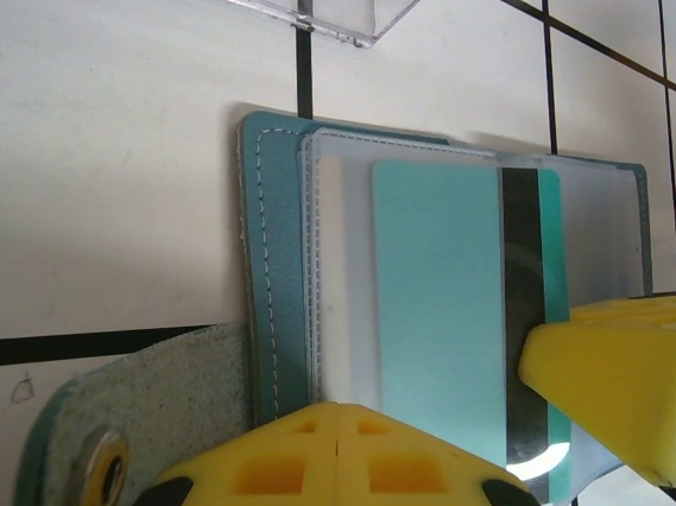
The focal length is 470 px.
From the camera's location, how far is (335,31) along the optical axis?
11.0 cm

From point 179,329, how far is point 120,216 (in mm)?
22

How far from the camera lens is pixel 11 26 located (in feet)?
0.239

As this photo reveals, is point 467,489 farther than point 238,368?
No

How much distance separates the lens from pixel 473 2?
14.1cm

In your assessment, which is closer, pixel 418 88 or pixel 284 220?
pixel 284 220

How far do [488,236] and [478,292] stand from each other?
0.047ft

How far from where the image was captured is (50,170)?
7.5 centimetres

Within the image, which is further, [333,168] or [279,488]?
[333,168]

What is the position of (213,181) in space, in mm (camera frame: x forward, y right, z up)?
(90, -24, 14)

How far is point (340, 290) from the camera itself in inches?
3.78

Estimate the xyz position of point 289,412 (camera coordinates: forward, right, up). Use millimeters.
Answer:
(90, -9, -31)

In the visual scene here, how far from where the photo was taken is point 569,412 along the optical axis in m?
0.109

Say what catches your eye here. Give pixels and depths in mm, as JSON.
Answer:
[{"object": "card holder", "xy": [276, 265], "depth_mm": 90}]

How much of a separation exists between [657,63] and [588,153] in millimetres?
86

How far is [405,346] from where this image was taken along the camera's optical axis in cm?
10.3

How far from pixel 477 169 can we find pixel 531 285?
0.035m

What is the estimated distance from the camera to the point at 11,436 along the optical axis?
0.069 metres
